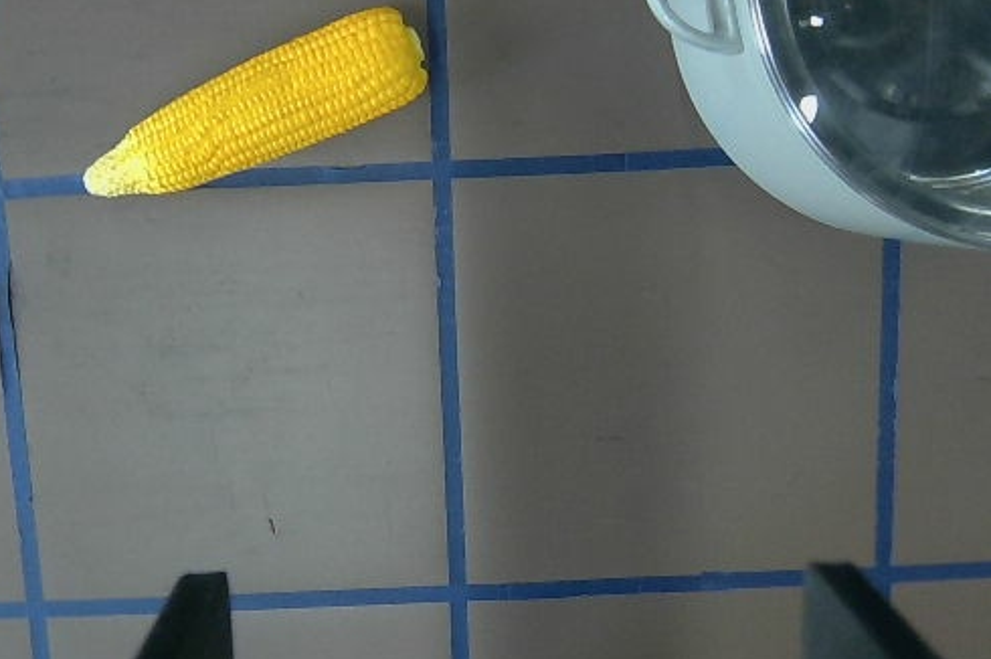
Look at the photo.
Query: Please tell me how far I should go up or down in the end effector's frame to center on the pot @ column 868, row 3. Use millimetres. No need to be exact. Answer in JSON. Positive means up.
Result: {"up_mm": 144}
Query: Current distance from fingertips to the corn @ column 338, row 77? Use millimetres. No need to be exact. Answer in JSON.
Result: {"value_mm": 324}
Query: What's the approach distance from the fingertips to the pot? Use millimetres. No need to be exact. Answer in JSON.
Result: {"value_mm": 290}
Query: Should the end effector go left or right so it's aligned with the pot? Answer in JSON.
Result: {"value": "right"}
